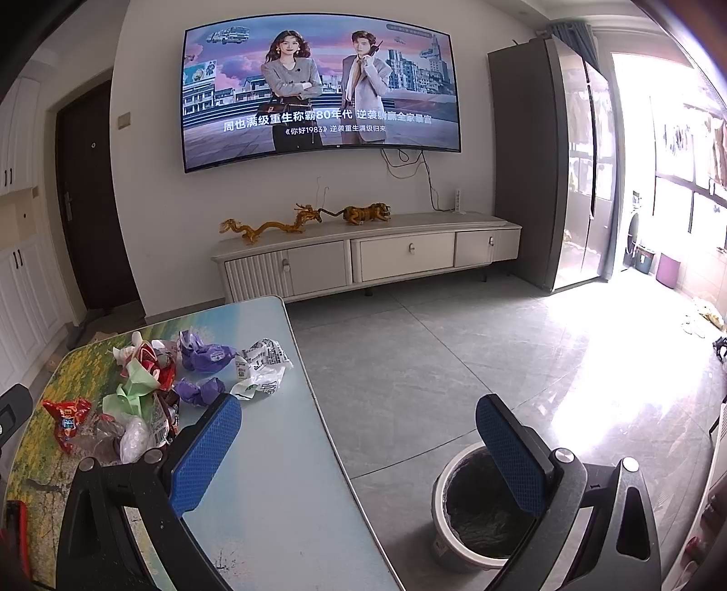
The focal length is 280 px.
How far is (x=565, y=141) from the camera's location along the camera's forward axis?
101.8cm

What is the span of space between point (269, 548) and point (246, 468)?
3.43 inches

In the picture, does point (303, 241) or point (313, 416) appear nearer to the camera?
point (313, 416)

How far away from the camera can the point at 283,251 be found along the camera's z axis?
118.1 centimetres

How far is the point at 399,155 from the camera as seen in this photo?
1413 millimetres

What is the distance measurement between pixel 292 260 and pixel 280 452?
1.07 metres

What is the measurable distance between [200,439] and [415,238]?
1.42 m

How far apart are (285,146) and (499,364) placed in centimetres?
137.2

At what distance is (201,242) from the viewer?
127.3cm

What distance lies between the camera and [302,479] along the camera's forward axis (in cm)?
21.7

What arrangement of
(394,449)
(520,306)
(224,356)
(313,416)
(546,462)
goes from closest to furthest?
(546,462)
(313,416)
(224,356)
(394,449)
(520,306)

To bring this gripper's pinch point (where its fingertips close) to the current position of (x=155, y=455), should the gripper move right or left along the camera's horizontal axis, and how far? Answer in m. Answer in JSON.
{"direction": "left", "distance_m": 0.065}

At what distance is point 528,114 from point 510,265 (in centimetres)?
109.4

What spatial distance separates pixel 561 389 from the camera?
83.3 cm

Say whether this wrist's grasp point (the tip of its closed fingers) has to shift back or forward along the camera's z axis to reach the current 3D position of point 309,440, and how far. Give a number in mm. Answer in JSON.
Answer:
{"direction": "forward", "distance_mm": 127}

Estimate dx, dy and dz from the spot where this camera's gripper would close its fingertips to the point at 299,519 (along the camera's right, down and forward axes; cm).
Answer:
(-5.0, 13.1, 5.3)

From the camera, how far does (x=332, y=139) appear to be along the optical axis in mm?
1194

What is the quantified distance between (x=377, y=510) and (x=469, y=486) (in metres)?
0.25

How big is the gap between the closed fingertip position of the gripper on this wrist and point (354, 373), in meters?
0.91

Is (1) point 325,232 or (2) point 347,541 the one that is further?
(1) point 325,232

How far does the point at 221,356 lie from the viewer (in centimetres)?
34.3

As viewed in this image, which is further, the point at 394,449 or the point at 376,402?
the point at 376,402

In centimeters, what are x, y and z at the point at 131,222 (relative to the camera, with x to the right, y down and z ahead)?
(-122.8, -50.8, 107.4)

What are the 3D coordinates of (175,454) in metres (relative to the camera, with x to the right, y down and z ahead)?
(-0.057, 0.043, 0.066)

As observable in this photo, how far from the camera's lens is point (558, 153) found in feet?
3.62

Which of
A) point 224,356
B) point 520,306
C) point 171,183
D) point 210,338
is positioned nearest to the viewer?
point 224,356

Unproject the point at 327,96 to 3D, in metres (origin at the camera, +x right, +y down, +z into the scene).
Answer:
(-0.157, -1.096, 1.068)
